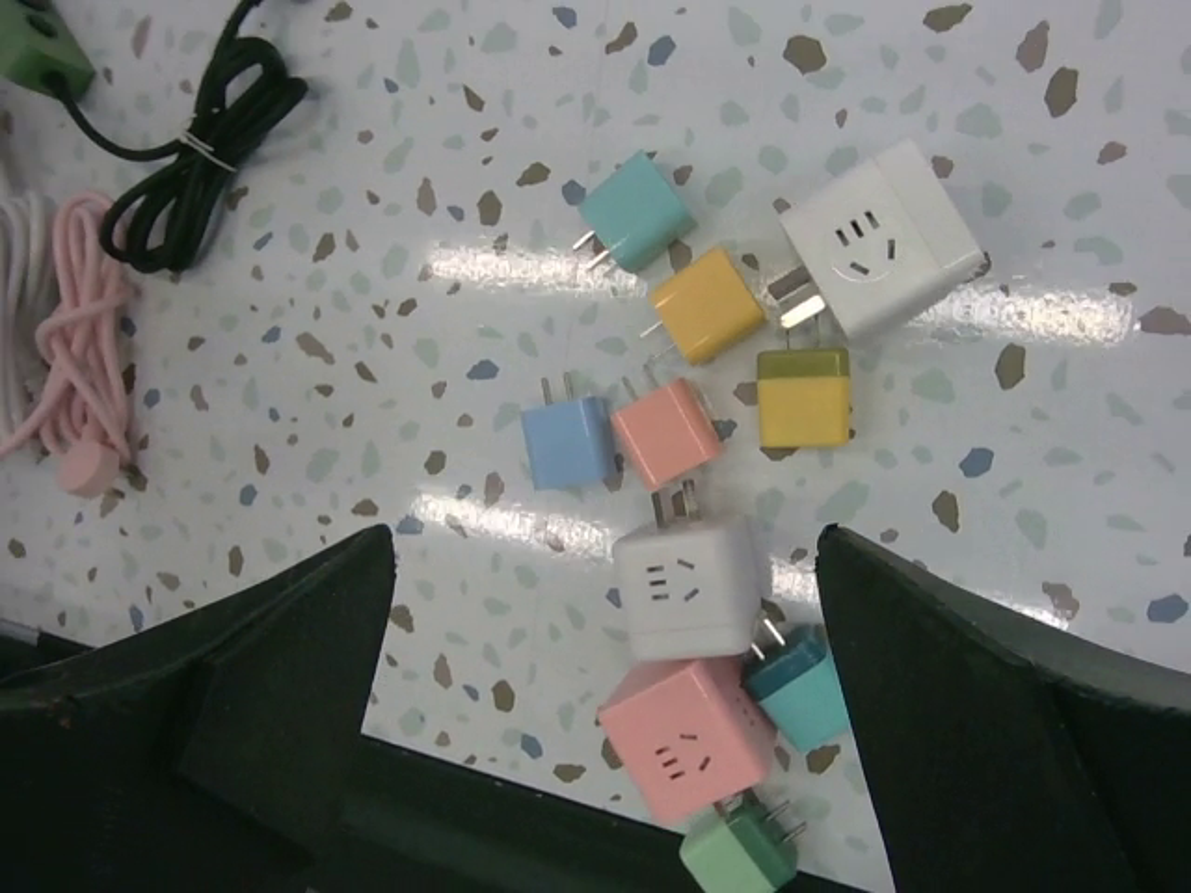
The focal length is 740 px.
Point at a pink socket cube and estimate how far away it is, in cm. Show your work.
Pixel: (693, 739)
Edge pixels: (656, 663), (723, 798)
Apparent size = √((723 − 656)² + (798 − 663)²) = 151 px
Real size ≈ 6.5 cm
Depth = focal length × real size / apparent size = 740 × 6.5 / 151 = 31.9 cm
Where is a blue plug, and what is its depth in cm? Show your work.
Pixel: (568, 436)
Edge pixels: (526, 439), (608, 423)
Apparent size = √((608 − 526)² + (439 − 423)²) = 84 px
Real size ≈ 4.3 cm
Depth = focal length × real size / apparent size = 740 × 4.3 / 84 = 37.9 cm
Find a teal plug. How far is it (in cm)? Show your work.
Pixel: (635, 213)
Edge pixels: (598, 186), (655, 257)
Apparent size = √((655 − 598)² + (257 − 186)²) = 91 px
Real size ≈ 4.4 cm
Depth = focal length × real size / apparent size = 740 × 4.4 / 91 = 35.8 cm
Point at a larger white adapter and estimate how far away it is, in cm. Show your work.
Pixel: (883, 242)
Edge pixels: (792, 298), (949, 202)
Apparent size = √((949 − 792)² + (298 − 202)²) = 184 px
Real size ≈ 7.6 cm
Depth = focal length × real size / apparent size = 740 × 7.6 / 184 = 30.6 cm
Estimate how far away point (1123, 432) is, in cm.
31.7
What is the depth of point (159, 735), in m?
0.07
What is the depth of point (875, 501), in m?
0.35
